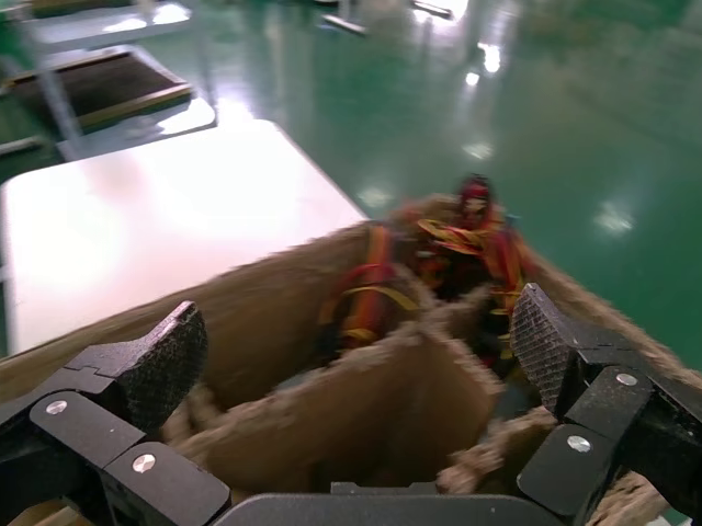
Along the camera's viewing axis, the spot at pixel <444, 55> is 3.40m out.
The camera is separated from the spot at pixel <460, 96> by 2.91m.
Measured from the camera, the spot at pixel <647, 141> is 2.55m away.
